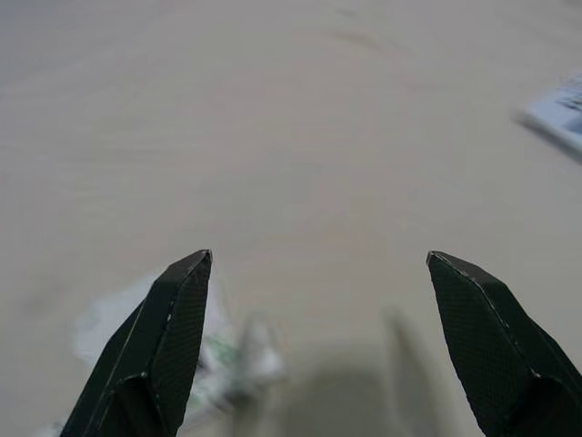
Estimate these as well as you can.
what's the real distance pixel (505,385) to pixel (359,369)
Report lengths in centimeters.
10.6 cm
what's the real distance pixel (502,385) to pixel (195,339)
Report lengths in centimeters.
6.6 cm
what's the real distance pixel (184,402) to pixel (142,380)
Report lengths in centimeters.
2.0 cm
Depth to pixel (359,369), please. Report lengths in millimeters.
168 mm
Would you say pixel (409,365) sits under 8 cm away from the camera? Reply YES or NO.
NO
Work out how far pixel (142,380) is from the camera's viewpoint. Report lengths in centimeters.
6.4 cm
